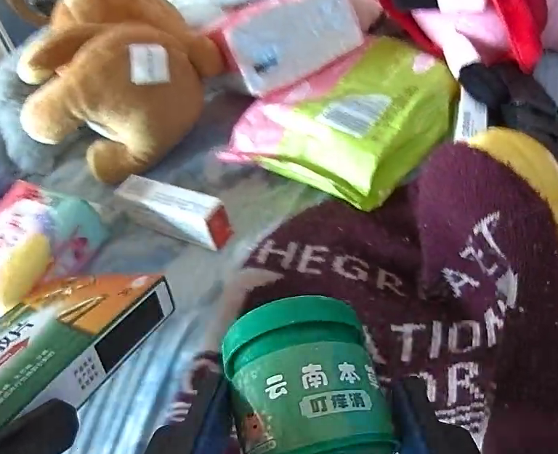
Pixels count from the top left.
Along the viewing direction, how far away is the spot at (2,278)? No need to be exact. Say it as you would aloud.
twenty-one centimetres

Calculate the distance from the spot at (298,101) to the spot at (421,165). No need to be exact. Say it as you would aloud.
eight centimetres

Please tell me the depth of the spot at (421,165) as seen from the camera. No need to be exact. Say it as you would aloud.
twenty-three centimetres

